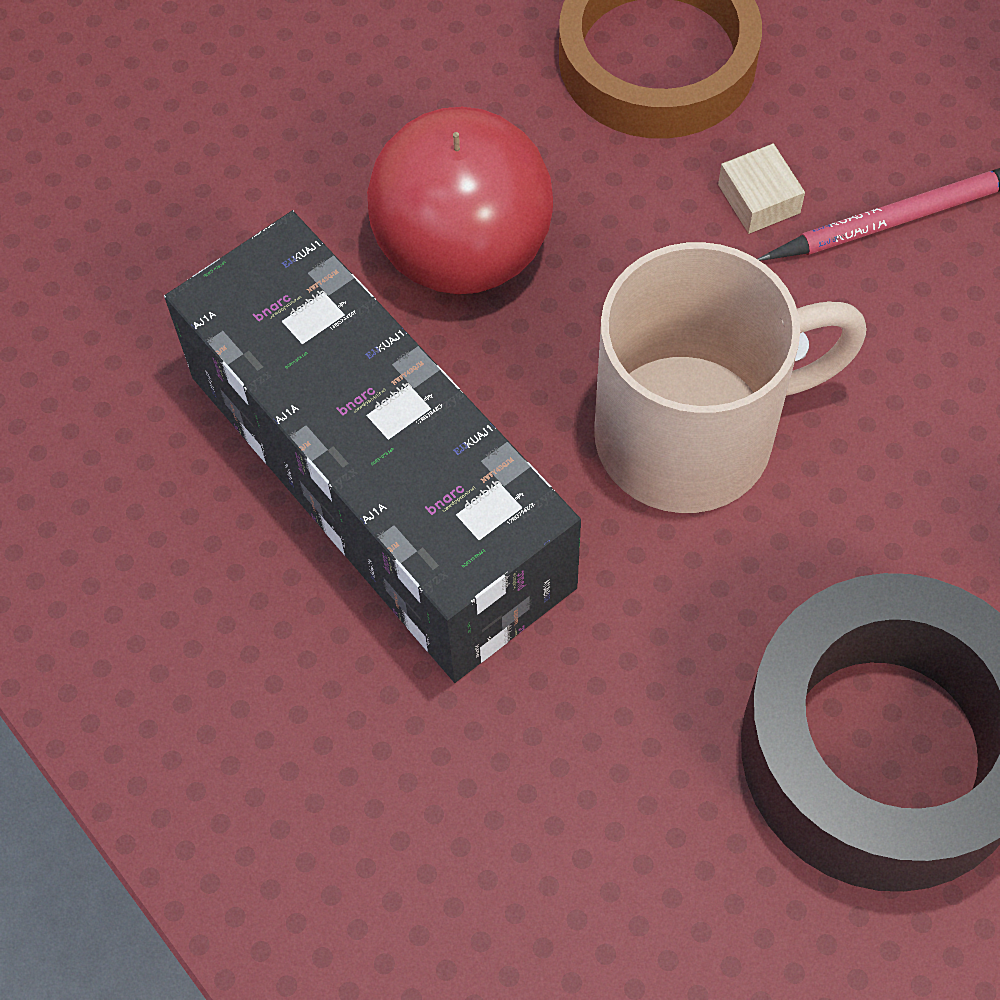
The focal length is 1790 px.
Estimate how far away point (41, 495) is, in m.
0.79
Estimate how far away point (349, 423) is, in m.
0.72
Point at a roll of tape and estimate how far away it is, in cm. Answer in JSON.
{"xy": [808, 790], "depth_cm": 67.3}
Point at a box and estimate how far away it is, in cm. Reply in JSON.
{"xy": [377, 444], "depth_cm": 71.3}
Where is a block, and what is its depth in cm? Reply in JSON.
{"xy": [761, 188], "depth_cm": 82.8}
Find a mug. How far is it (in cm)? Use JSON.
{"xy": [703, 356], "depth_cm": 80.3}
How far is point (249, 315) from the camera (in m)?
0.74
